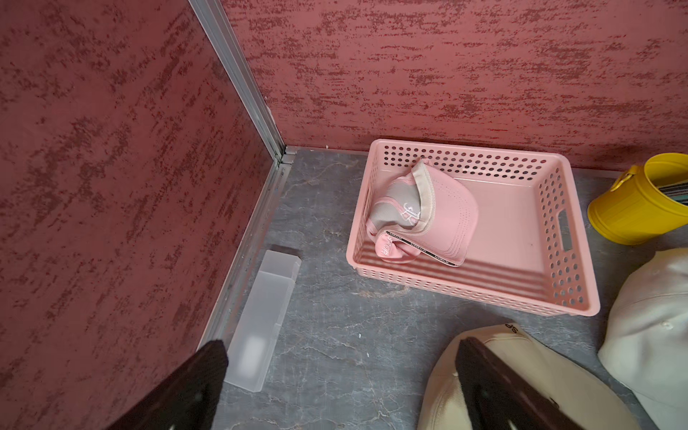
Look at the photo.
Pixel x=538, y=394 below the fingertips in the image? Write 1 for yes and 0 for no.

1.

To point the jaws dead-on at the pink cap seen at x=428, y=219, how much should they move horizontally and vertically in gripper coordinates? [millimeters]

Right 165 mm / down 130 mm.

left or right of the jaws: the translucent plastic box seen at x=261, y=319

Left.

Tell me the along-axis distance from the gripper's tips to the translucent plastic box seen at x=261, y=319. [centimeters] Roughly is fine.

23 cm.

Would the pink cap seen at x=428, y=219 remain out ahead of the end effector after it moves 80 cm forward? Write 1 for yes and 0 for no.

0

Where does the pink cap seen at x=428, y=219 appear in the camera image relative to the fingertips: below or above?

Above.

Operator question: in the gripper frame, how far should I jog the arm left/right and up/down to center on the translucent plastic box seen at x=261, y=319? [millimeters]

Left 136 mm / down 250 mm.

